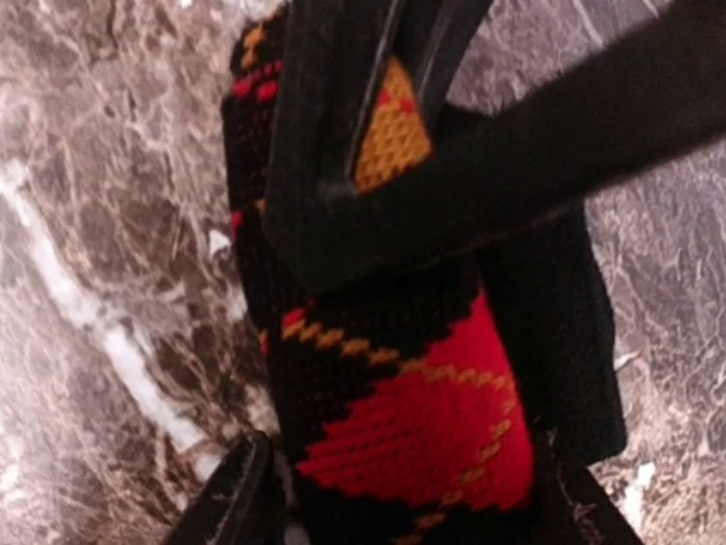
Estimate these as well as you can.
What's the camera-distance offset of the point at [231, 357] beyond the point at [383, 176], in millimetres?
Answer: The point at [231, 357] is farther by 25 millimetres.
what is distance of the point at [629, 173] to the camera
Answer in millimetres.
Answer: Somewhere near 42 millimetres.
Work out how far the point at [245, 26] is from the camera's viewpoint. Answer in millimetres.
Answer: 105 millimetres, roughly.
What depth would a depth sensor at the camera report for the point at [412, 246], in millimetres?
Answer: Looks like 64 millimetres.
